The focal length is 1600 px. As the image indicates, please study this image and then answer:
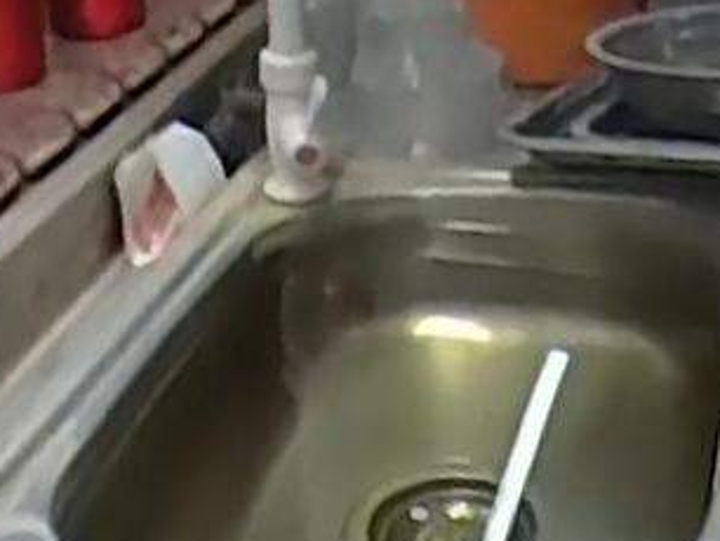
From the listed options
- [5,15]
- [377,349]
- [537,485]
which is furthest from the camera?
[5,15]

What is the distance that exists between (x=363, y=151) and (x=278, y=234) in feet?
0.284

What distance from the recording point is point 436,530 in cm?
79.4

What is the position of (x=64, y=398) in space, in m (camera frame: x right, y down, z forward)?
(-0.138, 0.060, 0.760)

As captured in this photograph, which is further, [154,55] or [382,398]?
[154,55]

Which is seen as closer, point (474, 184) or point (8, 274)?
point (8, 274)

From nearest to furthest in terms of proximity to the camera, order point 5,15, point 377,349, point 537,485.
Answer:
1. point 537,485
2. point 377,349
3. point 5,15

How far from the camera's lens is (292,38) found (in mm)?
917

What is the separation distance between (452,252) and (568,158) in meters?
0.096

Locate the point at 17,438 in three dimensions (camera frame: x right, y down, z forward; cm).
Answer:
(-15.2, 7.4, 72.2)

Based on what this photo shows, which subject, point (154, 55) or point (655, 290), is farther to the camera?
point (154, 55)

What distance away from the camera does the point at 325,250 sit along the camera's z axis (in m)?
0.973

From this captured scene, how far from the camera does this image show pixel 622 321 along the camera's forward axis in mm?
908

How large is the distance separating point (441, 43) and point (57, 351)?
322mm

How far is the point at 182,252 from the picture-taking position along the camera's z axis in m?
0.956

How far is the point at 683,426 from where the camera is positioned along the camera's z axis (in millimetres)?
868

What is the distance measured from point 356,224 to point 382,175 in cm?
4.7

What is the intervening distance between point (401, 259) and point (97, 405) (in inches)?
10.70

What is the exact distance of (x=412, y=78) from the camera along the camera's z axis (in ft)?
3.288

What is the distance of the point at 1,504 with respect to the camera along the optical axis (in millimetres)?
688

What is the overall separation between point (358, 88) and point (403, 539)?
32.9 centimetres

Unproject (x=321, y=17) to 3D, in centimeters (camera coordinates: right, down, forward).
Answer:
(-2.4, -15.7, 98.9)

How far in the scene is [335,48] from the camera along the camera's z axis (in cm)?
100.5
